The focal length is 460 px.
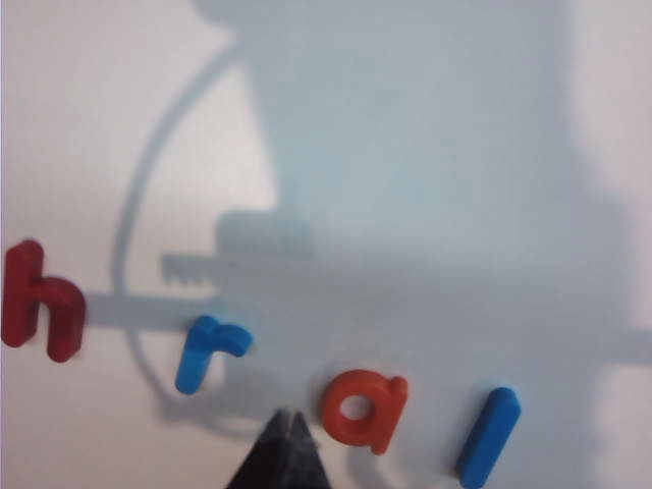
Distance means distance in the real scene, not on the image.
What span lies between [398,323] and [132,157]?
79mm

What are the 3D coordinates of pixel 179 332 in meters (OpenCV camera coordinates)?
(-0.042, 0.025, 0.130)

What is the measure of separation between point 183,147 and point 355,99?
0.140ft

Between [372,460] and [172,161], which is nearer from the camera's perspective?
[172,161]

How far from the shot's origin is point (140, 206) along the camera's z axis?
0.118 m

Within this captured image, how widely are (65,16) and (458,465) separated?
0.499 feet

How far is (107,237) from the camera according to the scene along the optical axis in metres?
0.122

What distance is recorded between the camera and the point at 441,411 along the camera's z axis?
129mm

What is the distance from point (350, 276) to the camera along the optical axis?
0.388ft

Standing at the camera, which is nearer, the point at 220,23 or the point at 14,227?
the point at 220,23

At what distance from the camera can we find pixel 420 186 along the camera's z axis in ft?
0.356

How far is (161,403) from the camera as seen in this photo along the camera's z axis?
0.455ft

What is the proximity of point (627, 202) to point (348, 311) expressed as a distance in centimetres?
7.0

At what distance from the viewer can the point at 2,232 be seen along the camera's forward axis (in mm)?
125

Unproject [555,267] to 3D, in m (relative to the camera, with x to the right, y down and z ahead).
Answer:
(0.054, 0.006, 0.111)

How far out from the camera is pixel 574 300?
11.4cm

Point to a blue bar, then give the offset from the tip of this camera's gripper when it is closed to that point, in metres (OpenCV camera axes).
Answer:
(487, 436), offset (0.050, 0.015, 0.029)
